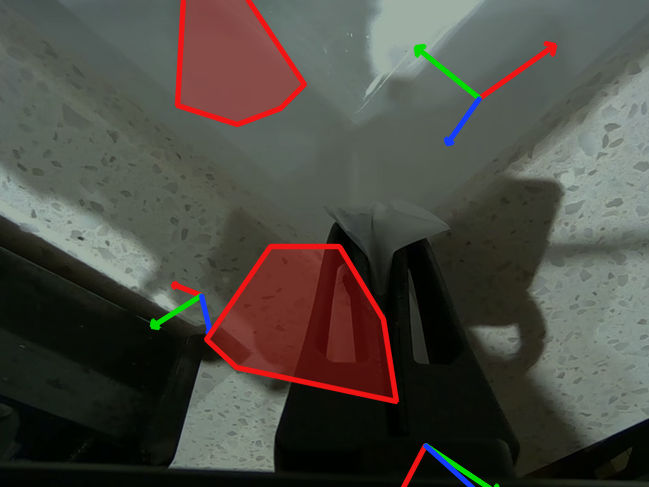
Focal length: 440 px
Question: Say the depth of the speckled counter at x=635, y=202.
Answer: 0.118 metres

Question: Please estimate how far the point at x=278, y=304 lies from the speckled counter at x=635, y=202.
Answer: 0.109 metres

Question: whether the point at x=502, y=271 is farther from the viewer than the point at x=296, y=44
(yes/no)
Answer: yes

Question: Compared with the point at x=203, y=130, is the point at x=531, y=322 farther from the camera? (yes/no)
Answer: yes

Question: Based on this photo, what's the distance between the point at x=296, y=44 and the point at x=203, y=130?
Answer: 0.032 metres

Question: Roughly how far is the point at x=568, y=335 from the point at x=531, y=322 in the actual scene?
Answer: 0.015 metres

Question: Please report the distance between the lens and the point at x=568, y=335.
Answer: 0.146 metres

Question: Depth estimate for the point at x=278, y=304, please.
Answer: 0.145 metres

